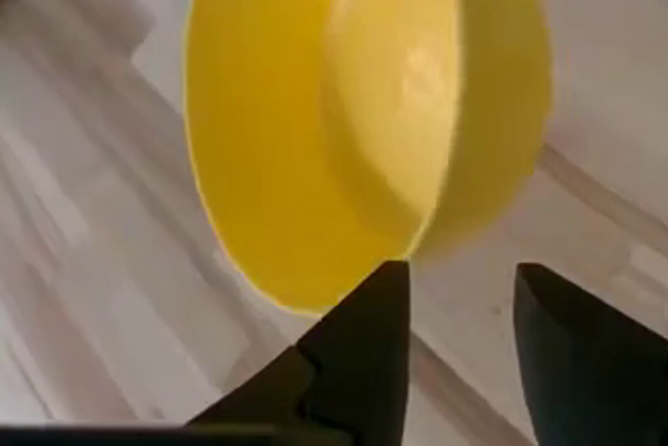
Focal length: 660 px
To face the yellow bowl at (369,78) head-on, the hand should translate 2 cm to the left and 2 cm up.
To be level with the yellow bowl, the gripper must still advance 10 cm.
